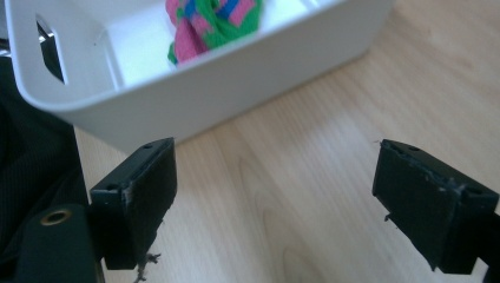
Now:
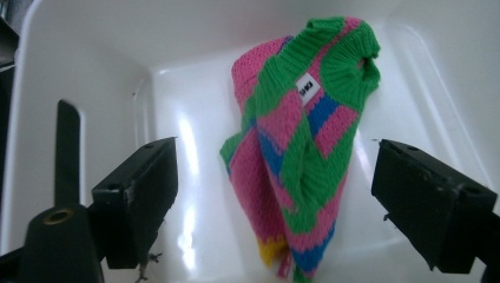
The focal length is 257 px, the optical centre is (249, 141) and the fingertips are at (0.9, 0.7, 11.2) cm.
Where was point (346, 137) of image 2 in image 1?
[248, 14]
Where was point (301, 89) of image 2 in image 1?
out of view
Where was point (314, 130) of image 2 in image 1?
[227, 15]
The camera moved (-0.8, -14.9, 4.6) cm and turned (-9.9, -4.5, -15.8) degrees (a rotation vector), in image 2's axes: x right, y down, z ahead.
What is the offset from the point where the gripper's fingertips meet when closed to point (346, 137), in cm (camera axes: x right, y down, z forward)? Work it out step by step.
Match in image 1: (248, 14)
Lens distortion: small
With the camera's turn undone = (248, 14) rotated by (9.9, 4.5, 15.8) degrees = (314, -40)
Disparity in y = -40 − 137 = -177 px
Pixels from centre = -40 − 141 = -181 px
Depth = (focal length × move down − pixels from centre × move ahead) / disparity = (257 × (-14.9) − (-181) × 4.6) / (-177) = (-3829.3 − (-832.6)) / (-177) = -2996.7 / (-177) = 16.9 cm
Right of the camera = (x − centre x) × depth / focal length = (346 − 249) × 16.9 / 257 = 6.4 cm
Down from the camera = (y − centre y) × depth / focal length = (137 − 141) × 16.9 / 257 = -0.3 cm
Offset = (right, down, depth) − fingertips = (6.4, -0.3, 16.9) − (0.9, 0.7, 11.2) = (5.5, -1.0, 5.7) cm
Between the fingers? no
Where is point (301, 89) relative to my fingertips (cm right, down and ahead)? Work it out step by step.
Match in image 1: out of view, so can't triangulate
Estimated depth ≈ 17.9 cm
Right of the camera = (x − centre x) × depth / focal length = (301 − 249) × 17.9 / 257 = 3.6 cm
Down from the camera = (y − centre y) × depth / focal length = (89 − 141) × 17.9 / 257 = -3.6 cm
Offset = (right, down, depth) − fingertips = (3.6, -3.6, 17.9) − (0.9, 0.7, 11.2) = (2.7, -4.3, 6.7) cm
Between the fingers? no
